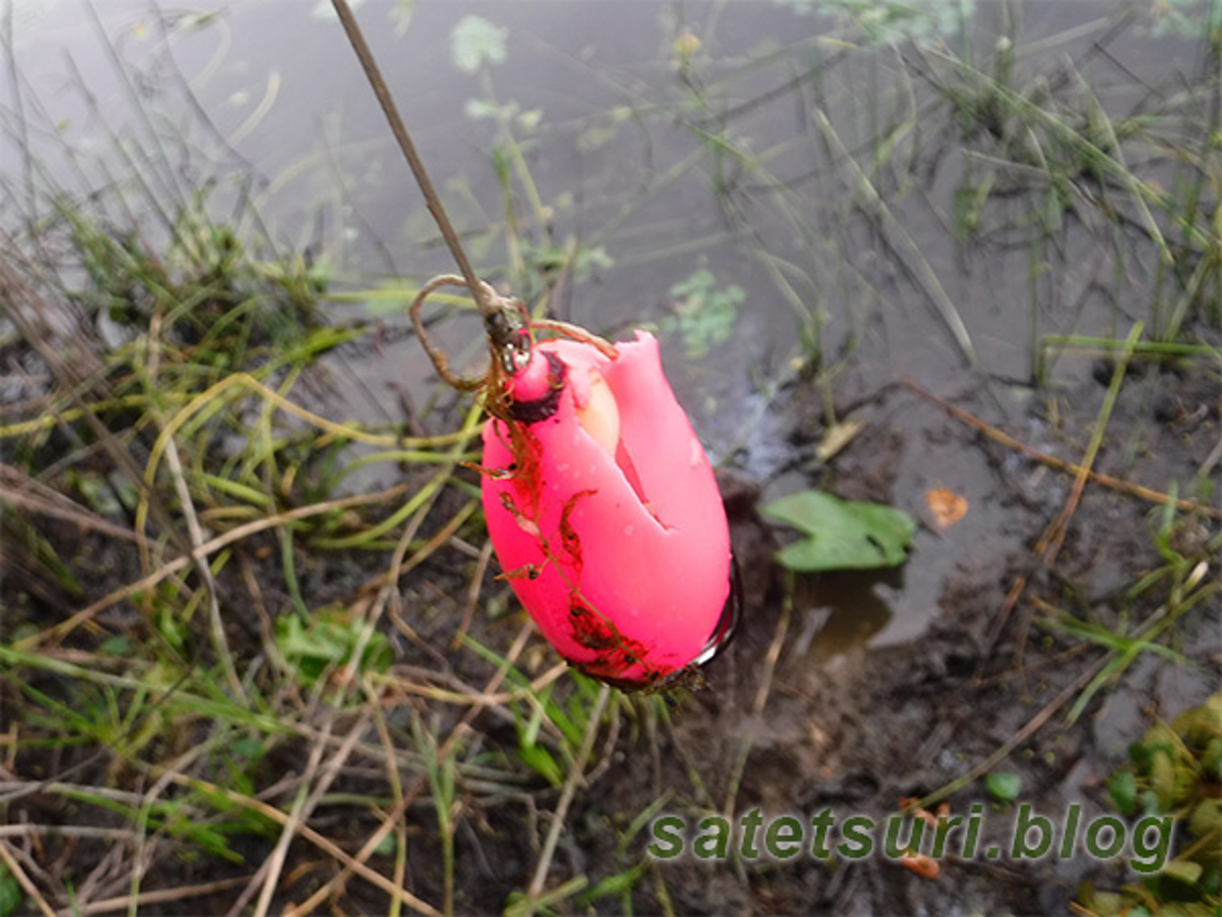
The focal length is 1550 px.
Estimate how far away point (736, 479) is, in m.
0.26
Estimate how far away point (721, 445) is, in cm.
27.1
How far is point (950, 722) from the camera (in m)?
0.24
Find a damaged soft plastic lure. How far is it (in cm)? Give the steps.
Pixel: (599, 500)
Endpoints: (489, 288), (681, 679)
Size in the image = sqrt((681 - 489)^2 + (679 - 288)^2) = 436 px
Physical size ≈ 5.6 cm
Depth = focal length * physical size / size in the image = 1550 * 5.6 / 436 = 19.9 cm
